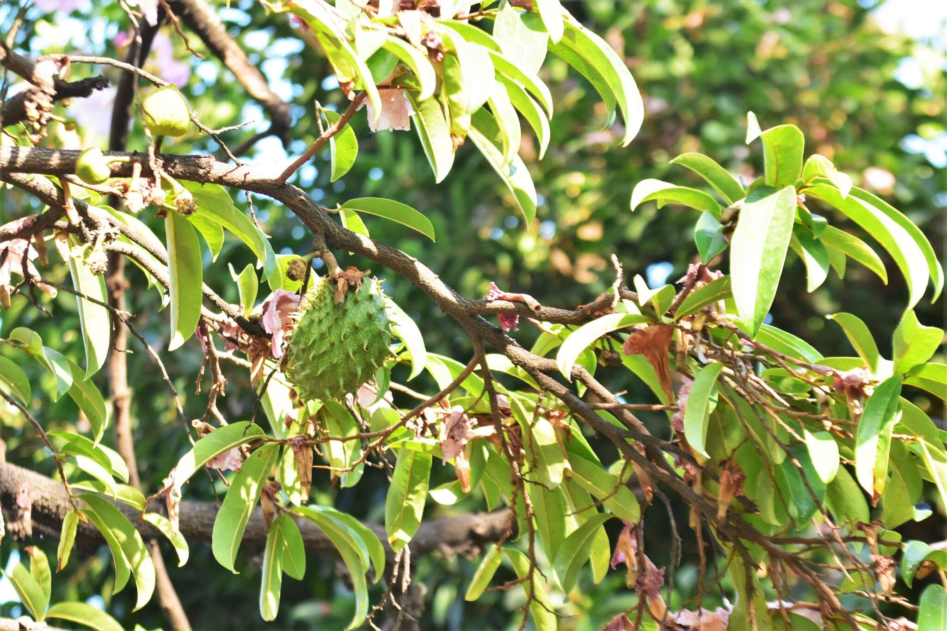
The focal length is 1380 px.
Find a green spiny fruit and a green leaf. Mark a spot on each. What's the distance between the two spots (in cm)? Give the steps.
Green spiny fruit: pixel (337, 340), depth ~ 117.9 cm
Green leaf: pixel (760, 252), depth ~ 109.2 cm
Gap across the image ~ 35.1 cm
Depth gap = 117.9 - 109.2 = 8.7 cm
Straight-line distance = sqrt(gap across the image**2 + depth gap**2) = sqrt(35.1**2 + 8.7**2) = 36.2 cm
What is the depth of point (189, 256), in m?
1.184
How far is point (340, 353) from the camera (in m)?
1.178
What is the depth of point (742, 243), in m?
1.096
